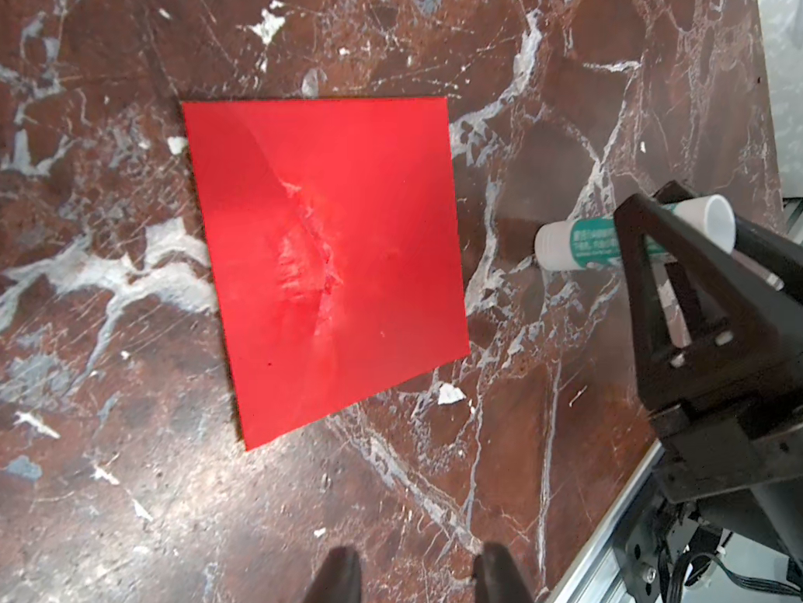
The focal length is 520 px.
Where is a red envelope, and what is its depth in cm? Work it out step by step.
Pixel: (321, 179)
Endpoints: (313, 100), (365, 397)
Apparent span = √((365 - 313)² + (397 - 100)²) = 302 px
True span ≈ 11.0 cm
Distance = focal length × true span / apparent span = 520 × 11.0 / 302 = 18.9 cm
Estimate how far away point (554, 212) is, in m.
0.282
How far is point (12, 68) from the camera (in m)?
0.139
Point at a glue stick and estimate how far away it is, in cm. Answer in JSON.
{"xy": [575, 244], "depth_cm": 26.4}
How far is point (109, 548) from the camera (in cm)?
16.2
